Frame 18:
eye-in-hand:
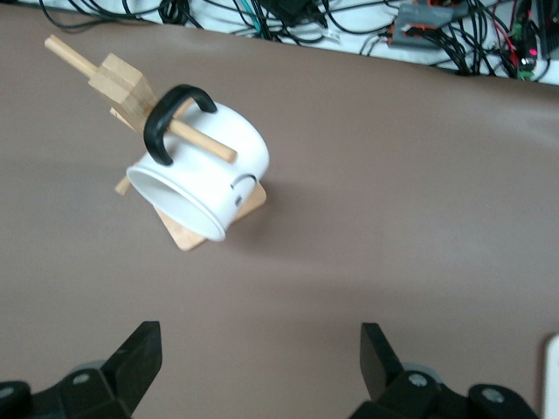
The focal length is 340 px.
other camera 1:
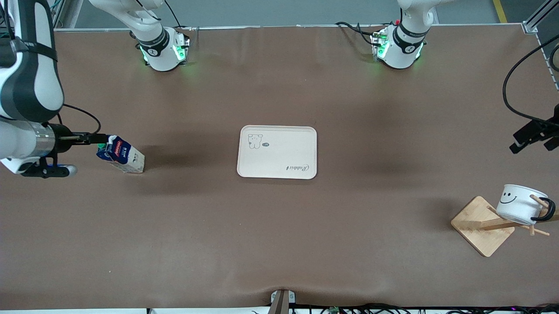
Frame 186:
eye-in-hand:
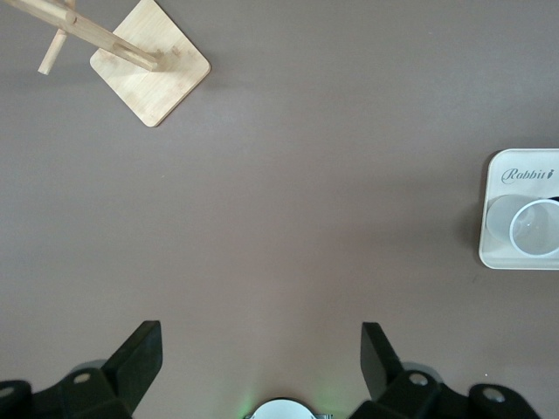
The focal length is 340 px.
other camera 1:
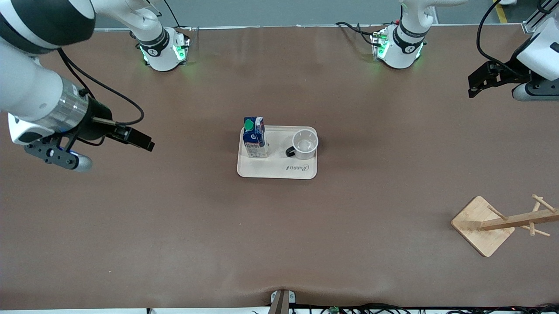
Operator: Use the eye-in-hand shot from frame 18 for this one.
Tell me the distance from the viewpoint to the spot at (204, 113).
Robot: Its depth is about 269 millimeters.
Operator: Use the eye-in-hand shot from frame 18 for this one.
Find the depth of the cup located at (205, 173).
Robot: It's roughly 256 millimeters from the lens.
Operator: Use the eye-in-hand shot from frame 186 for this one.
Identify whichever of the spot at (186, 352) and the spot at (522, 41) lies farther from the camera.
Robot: The spot at (186, 352) lies farther out.
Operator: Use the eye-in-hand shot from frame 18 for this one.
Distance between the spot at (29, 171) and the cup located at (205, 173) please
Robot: That's roughly 443 millimeters.
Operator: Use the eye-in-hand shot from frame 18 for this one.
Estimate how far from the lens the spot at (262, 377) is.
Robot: The camera is 521 millimeters from the spot at (262, 377).
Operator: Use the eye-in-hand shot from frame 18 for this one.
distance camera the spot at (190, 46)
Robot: Its depth is about 572 millimeters.
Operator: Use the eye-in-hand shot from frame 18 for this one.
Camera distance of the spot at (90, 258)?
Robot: Roughly 523 millimeters from the viewpoint.
